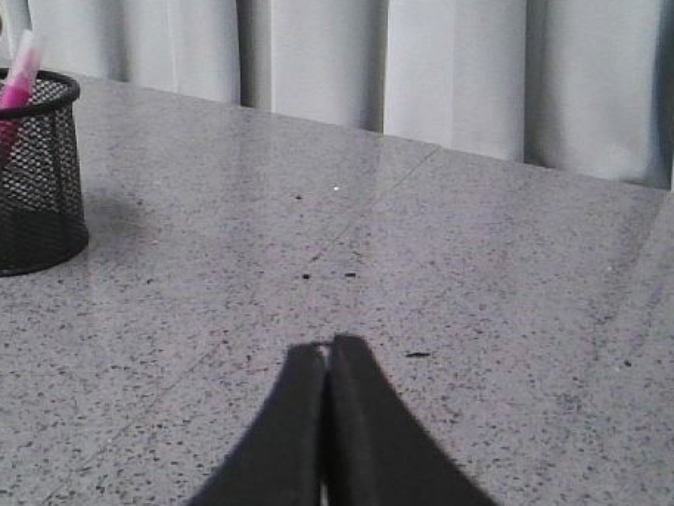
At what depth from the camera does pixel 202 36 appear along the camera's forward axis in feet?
2.290

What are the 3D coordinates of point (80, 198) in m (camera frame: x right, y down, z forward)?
(-0.155, -0.033, 0.433)

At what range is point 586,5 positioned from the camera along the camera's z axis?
575 millimetres

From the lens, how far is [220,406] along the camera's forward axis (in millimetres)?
319

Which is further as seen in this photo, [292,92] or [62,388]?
[292,92]

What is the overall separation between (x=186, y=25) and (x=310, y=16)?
13.5 centimetres

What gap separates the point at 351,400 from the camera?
0.304ft

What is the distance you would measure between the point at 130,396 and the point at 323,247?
0.172m

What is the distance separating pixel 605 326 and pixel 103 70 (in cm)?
60.5

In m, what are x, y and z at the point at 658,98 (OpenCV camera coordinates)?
(0.261, -0.126, 0.586)

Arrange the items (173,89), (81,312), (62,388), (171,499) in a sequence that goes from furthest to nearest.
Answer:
1. (173,89)
2. (81,312)
3. (62,388)
4. (171,499)

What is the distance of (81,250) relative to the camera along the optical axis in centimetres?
43.6

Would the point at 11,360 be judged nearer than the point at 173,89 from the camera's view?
Yes

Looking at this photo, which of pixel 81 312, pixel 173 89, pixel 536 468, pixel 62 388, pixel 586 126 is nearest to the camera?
pixel 536 468

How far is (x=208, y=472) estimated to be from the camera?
28.5 centimetres

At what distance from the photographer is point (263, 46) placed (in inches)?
27.78

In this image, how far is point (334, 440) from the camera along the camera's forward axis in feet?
0.299

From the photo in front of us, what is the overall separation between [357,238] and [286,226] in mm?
49

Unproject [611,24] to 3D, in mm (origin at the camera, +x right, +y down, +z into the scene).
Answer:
(220, -183, 572)

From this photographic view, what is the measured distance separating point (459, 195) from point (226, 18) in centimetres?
30.9

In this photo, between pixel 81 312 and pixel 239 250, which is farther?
pixel 239 250

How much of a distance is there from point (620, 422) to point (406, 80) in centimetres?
39.1

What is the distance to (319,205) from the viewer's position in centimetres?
51.2
